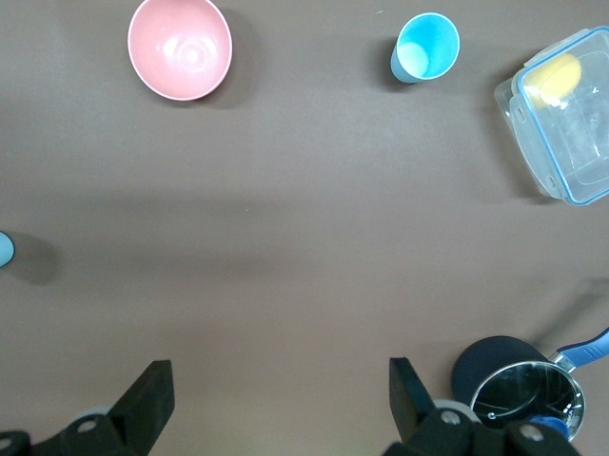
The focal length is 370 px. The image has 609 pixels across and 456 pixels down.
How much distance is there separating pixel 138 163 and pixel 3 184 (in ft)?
0.701

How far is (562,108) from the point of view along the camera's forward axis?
477 mm

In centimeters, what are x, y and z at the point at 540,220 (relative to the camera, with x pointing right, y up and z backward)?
(36.1, 1.3, -56.5)

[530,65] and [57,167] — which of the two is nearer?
[530,65]

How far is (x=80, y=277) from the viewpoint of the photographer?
0.588m

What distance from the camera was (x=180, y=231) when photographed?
572 millimetres

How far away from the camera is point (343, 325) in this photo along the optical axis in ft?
1.976

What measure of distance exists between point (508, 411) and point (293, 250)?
43.4 centimetres

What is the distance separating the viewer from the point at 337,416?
0.638 m

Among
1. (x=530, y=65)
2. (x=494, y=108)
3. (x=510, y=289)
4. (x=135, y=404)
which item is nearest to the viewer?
(x=135, y=404)

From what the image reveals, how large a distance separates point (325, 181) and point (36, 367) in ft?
1.906

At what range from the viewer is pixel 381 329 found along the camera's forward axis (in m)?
0.603

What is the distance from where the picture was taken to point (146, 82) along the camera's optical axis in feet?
1.573

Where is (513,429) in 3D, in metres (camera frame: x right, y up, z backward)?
(0.055, -0.054, -0.097)

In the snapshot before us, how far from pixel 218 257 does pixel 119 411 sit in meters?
0.473

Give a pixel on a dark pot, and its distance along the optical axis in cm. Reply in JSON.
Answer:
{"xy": [514, 388], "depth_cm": 58.0}

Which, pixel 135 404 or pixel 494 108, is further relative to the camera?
pixel 494 108

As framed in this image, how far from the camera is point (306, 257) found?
0.579 m
